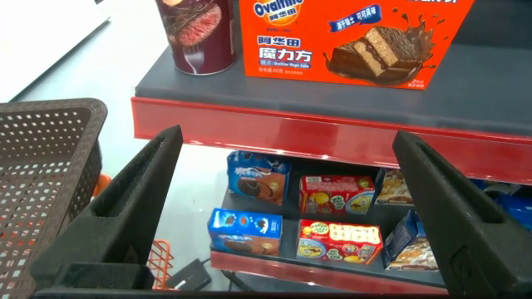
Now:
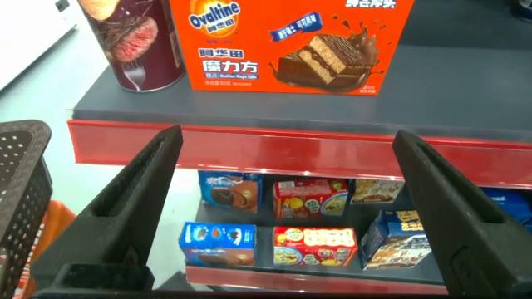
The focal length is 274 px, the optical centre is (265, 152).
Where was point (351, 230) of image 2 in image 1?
[376, 228]
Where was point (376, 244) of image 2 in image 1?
[402, 243]
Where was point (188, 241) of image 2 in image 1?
[216, 226]
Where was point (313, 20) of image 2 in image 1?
[373, 12]
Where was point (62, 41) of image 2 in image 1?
[98, 31]
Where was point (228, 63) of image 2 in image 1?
[283, 51]
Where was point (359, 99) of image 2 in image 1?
[407, 93]
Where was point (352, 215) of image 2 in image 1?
[378, 214]
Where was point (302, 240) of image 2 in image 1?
[327, 234]
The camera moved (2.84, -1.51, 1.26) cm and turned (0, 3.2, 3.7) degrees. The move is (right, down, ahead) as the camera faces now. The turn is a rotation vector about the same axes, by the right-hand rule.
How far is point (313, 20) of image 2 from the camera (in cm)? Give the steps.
Same point in image 1: (373, 12)
Lens distortion: small
Without the rotation = (373, 12) rotated by (0, -3.2, -3.7) degrees = (347, 9)
Shift in x = 347 - 313 = 34 px
Pixels from centre = 347 - 265 = 82 px
Depth = (focal length * move right - pixels from centre * move ahead) / shift = (274 * 2.84 - 82 * 1.26) / 34 = (778.16 - 103.32) / 34 = 674.84 / 34 = 19.8 cm
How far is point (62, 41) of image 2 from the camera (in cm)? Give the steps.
Same point in image 1: (98, 31)
Lens distortion: small
Without the rotation = (98, 31) rotated by (0, -3.2, -3.7) degrees = (68, 38)
Shift in x = 68 - 62 = 6 px, too small to triangulate
Depth by eye ~ 192.3 cm
